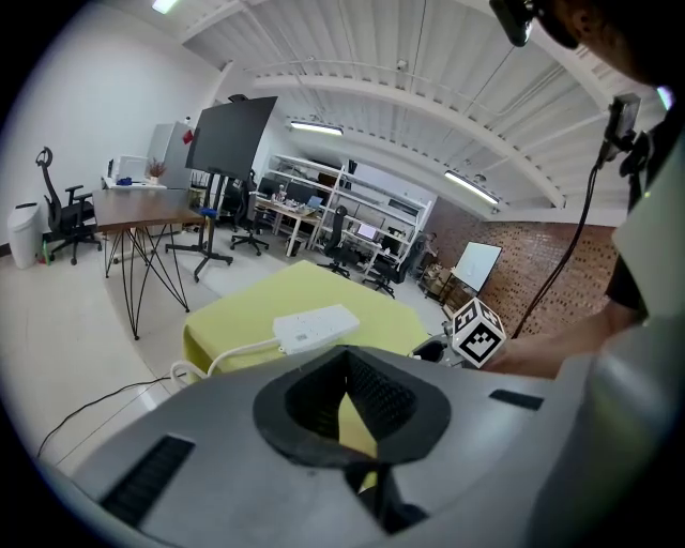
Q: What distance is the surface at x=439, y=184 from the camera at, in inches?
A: 123.9
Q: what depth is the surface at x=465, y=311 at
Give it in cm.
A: 23.8
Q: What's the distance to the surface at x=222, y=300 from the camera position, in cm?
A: 32.7
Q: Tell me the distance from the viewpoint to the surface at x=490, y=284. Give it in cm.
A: 253.5
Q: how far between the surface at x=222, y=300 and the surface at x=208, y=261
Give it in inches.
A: 72.4
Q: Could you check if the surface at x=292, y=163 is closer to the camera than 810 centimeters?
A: Yep
